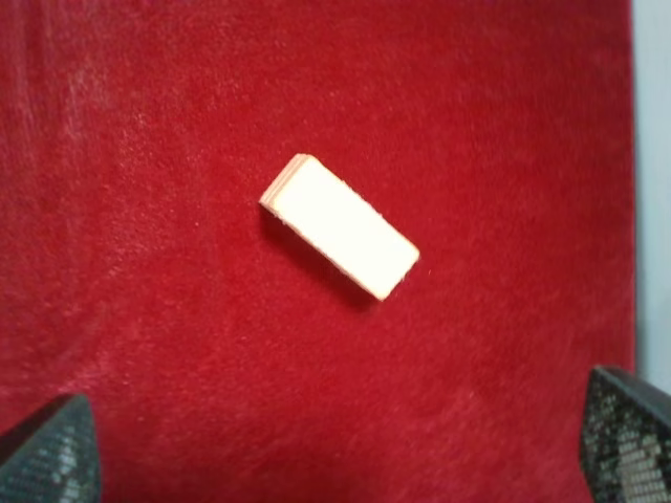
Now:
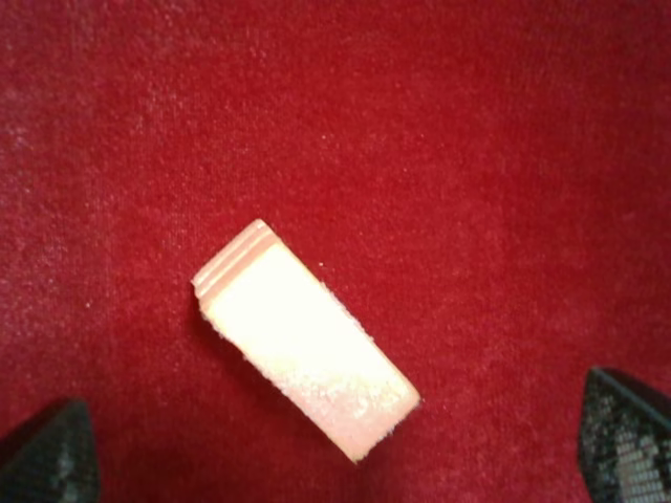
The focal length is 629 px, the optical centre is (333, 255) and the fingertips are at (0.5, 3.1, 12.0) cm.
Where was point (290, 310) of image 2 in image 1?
[325, 199]
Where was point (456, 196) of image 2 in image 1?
[430, 123]
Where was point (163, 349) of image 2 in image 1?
[246, 250]
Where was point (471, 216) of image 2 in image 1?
[442, 135]
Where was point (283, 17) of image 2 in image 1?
[293, 18]
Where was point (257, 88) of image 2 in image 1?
[283, 67]
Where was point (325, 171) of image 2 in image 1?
[336, 117]
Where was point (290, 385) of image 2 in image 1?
[331, 249]
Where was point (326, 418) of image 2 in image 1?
[357, 270]
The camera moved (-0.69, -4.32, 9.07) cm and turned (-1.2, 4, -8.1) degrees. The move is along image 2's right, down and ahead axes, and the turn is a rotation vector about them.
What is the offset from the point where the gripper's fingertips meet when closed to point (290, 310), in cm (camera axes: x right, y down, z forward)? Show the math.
Same point in image 1: (325, 199)
Lens distortion: small
Corrected for the turn = (325, 199) rotated by (1.2, -4, 8.1) degrees = (290, 182)
Shift in y = 182 - 310 = -128 px
Pixels from centre = 182 - 255 = -73 px
Depth = (focal length * move down - pixels from centre * move ahead) / shift = (629 * (-4.32) - (-73) * 9.07) / (-128) = (-2717.28 - (-662.11)) / (-128) = -2055.17 / (-128) = 16.1 cm
Right of the camera = (x - centre x) * depth / focal length = (290 - 333) * 16.1 / 629 = -1.1 cm
Down from the camera = (y - centre y) * depth / focal length = (310 - 255) * 16.1 / 629 = 1.4 cm
Offset = (right, down, depth) - fingertips = (-1.1, 1.4, 16.1) - (0.5, 3.1, 12.0) = (-1.6, -1.7, 4.1) cm
Between the fingers? no
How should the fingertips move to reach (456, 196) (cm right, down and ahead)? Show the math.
Same point in image 1: (430, 123)
Lens distortion: small
Corrected for the turn = (430, 123) rotated by (1.2, -4, 8.1) degrees = (404, 122)
Shift in y = 122 - 196 = -74 px
Pixels from centre = 122 - 255 = -133 px
Depth = (focal length * move down - pixels from centre * move ahead) / shift = (629 * (-4.32) - (-133) * 9.07) / (-74) = (-2717.28 - (-1206.31)) / (-74) = -1510.97 / (-74) = 20.4 cm
Right of the camera = (x - centre x) * depth / focal length = (456 - 333) * 20.4 / 629 = 4.0 cm
Down from the camera = (y - centre y) * depth / focal length = (196 - 255) * 20.4 / 629 = -1.9 cm
Offset = (right, down, depth) - fingertips = (4.0, -1.9, 20.4) - (0.5, 3.1, 12.0) = (3.5, -5.0, 8.4) cm
Between the fingers? no
